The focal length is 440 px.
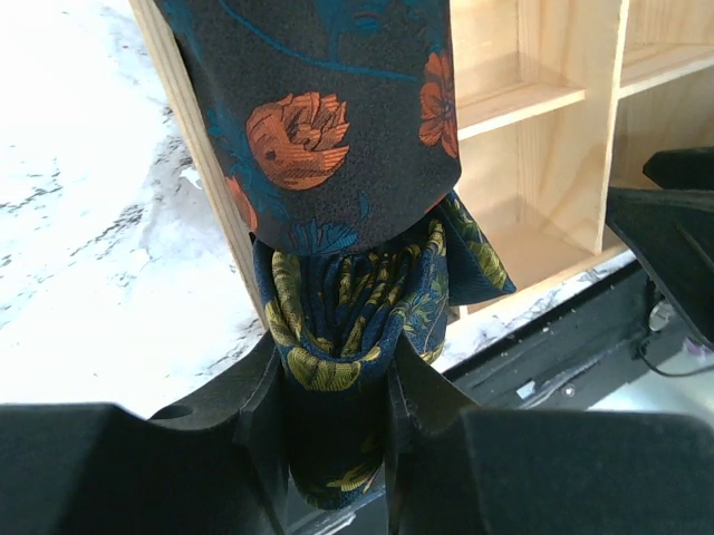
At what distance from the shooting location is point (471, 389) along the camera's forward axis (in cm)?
30.5

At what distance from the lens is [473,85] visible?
7.85 inches

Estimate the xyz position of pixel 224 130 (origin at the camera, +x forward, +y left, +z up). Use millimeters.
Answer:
(101, 31, 33)

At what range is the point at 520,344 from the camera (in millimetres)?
305

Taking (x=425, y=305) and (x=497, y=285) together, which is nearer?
(x=425, y=305)

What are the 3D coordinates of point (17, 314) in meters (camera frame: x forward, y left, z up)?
(0.165, 0.131, -0.016)

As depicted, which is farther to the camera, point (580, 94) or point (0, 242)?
point (580, 94)

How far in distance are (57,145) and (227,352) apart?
0.111 m

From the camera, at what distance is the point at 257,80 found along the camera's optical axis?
9.0cm

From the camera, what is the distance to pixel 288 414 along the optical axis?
72 millimetres

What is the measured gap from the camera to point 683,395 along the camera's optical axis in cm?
45.2

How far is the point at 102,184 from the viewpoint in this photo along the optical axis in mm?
158

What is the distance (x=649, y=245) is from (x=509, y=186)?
0.073m

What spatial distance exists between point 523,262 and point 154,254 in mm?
170

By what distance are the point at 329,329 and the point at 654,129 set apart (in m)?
0.217

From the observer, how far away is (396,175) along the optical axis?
10.5 centimetres

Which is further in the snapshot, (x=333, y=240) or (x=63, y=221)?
(x=63, y=221)

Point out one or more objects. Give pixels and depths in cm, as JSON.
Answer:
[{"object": "wooden divided box", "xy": [558, 134], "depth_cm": 19.8}]
